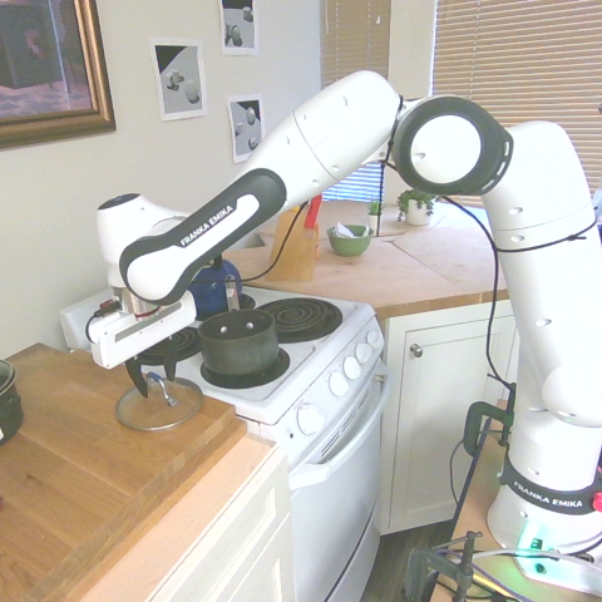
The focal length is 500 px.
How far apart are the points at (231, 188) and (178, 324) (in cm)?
34.0
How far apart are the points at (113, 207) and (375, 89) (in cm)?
39.2
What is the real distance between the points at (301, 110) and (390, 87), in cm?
10.7
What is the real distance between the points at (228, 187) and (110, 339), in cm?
32.3
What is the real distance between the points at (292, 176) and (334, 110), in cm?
8.9
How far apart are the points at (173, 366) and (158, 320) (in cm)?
10.9
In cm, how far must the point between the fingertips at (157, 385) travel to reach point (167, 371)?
3.2
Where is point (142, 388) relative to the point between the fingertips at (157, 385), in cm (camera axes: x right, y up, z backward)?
-1.9, 0.2, 4.0
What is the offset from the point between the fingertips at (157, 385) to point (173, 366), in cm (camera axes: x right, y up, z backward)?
3.0, 3.4, -0.2
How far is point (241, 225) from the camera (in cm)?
62.7
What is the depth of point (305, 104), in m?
0.619
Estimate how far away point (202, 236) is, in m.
0.636
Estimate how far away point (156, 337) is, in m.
0.857
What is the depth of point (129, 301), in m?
0.788
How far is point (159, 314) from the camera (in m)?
0.854
